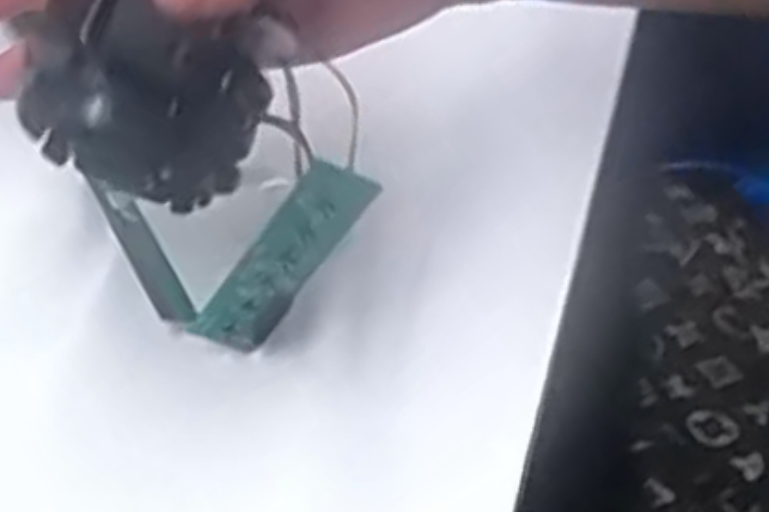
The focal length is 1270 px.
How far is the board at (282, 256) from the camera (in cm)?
37.6
